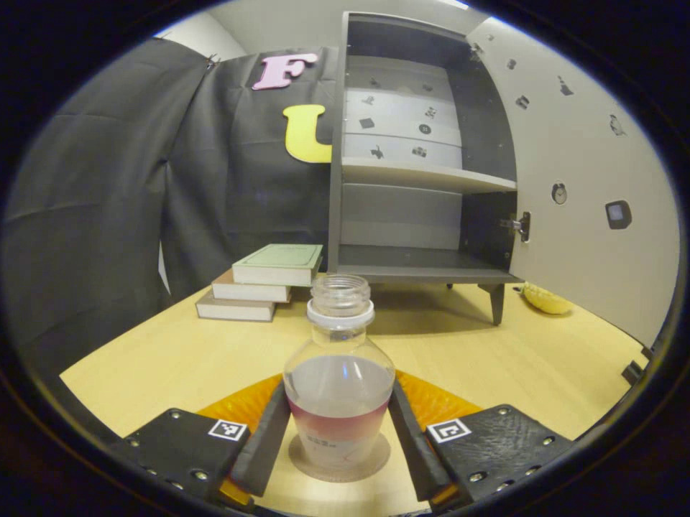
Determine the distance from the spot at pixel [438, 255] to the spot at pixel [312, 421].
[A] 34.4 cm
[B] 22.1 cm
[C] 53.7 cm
C
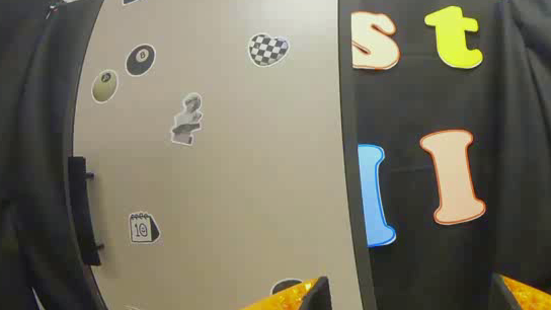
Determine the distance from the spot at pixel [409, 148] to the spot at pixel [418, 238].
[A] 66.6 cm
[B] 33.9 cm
B
